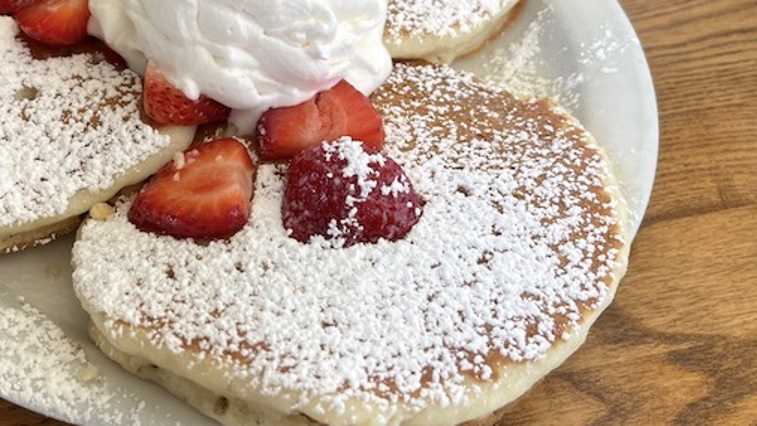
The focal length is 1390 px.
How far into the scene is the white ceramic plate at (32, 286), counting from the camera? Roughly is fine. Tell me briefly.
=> The white ceramic plate at (32, 286) sits about 18 inches away.
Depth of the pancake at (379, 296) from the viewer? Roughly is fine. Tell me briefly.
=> Depth: 16 inches.
